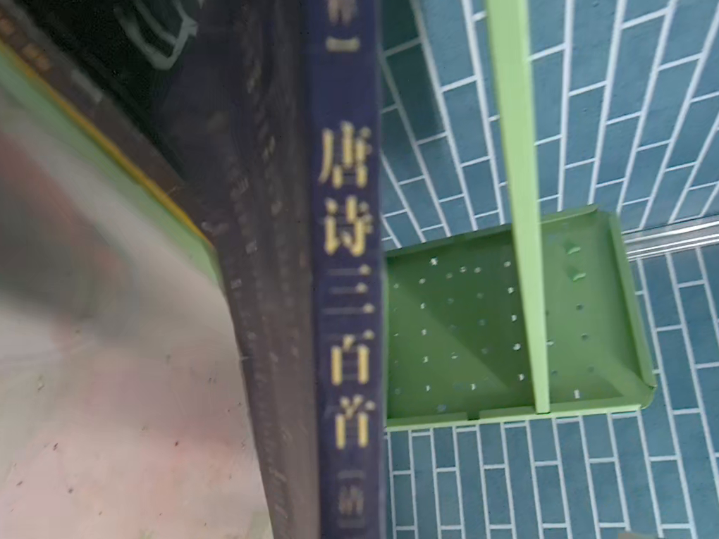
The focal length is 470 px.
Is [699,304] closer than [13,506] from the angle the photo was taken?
No

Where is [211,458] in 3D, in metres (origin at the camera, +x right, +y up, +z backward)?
(-0.131, -0.155, -0.389)

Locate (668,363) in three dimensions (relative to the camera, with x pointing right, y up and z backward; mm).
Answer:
(494, -146, -756)

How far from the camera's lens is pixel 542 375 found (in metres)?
0.35

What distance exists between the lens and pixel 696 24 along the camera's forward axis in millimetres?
492

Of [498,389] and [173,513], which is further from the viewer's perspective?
[498,389]

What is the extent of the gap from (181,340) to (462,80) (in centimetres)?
37.4

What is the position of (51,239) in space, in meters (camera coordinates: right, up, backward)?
(-0.193, 0.015, -0.299)

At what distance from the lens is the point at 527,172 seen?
0.642ft

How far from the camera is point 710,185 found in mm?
724

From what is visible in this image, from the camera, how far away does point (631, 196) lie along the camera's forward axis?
29.10 inches

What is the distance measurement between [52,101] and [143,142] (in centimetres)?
2.8

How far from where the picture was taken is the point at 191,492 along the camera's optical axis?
0.36 m

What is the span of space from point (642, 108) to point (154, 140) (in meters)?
0.57

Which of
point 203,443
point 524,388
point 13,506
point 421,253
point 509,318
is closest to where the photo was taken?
point 13,506

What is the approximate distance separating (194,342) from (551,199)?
1.848 ft

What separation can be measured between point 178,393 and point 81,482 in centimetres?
10.5

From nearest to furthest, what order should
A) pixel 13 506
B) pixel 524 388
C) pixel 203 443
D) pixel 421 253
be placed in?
pixel 13 506, pixel 203 443, pixel 524 388, pixel 421 253

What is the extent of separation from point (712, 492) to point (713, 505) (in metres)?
0.02

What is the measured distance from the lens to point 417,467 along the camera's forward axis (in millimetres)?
820

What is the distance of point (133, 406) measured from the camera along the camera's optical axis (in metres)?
0.33

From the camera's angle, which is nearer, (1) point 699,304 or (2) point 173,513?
(2) point 173,513

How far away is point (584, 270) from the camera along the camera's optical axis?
484mm
